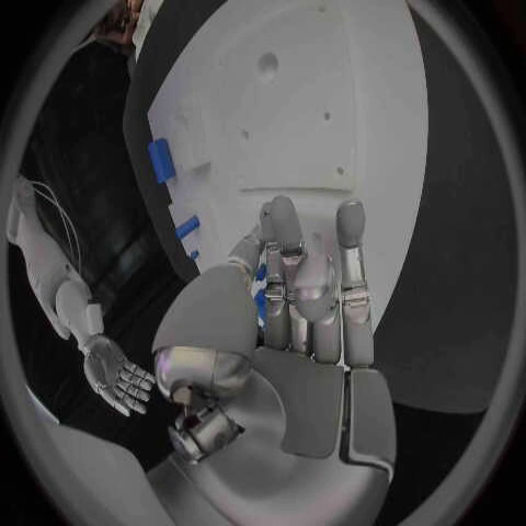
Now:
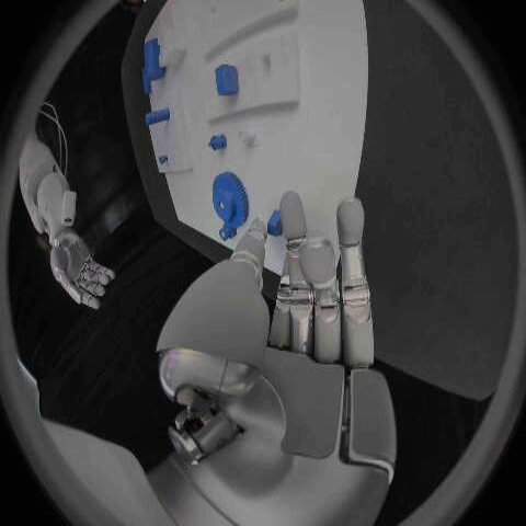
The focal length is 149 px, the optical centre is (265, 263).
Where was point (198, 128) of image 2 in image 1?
[234, 246]
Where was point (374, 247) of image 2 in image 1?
[389, 347]
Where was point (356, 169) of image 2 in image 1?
[382, 313]
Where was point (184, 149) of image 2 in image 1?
[218, 257]
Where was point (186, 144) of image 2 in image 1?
[220, 252]
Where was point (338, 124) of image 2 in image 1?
[373, 288]
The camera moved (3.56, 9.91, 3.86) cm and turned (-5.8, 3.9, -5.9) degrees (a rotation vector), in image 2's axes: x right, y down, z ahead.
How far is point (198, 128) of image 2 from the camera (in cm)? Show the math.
In image 1: (234, 246)
Lens distortion: too large to triangulate
Estimated depth ≈ 15.5 cm
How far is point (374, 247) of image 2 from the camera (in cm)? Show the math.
In image 1: (389, 347)
Lens distortion: too large to triangulate
Estimated depth ≈ 11.9 cm
